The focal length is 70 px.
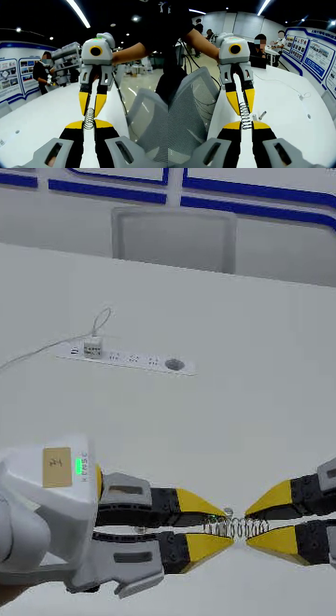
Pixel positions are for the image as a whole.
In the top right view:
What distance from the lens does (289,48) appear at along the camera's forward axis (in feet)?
10.644

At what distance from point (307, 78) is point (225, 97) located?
2.749m

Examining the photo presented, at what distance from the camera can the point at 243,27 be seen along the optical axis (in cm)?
340.2

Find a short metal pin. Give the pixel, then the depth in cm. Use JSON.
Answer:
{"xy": [262, 114], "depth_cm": 27.8}

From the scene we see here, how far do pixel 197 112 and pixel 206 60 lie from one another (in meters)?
2.698

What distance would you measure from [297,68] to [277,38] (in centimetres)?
255.5

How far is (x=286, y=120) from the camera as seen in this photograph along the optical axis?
1.051 feet

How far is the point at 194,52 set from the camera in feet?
7.725

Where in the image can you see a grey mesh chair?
[186,116]

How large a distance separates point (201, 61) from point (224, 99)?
103.46 inches

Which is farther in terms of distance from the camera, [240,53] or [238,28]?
[238,28]

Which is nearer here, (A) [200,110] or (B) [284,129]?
(A) [200,110]

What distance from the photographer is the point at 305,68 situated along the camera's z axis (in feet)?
7.270

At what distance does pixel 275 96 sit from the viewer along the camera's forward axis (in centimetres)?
45.2

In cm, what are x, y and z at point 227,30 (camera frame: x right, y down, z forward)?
(-137.9, -324.2, 336.8)

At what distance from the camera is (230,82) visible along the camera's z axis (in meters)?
0.154

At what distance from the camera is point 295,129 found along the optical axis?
0.283 m

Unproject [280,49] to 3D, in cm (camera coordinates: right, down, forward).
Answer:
(106.8, -126.2, 237.8)

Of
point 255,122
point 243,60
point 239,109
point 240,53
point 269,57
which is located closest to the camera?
point 255,122
